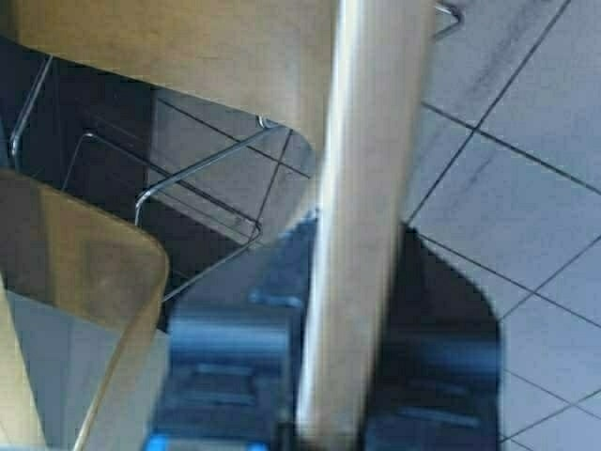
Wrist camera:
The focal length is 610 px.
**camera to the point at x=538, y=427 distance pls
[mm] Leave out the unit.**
1529

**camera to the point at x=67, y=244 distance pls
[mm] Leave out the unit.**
864

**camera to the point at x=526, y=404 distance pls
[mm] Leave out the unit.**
1475

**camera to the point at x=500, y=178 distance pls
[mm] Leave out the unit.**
1016

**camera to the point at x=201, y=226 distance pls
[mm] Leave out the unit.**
1405

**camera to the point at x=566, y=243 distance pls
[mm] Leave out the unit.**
1074

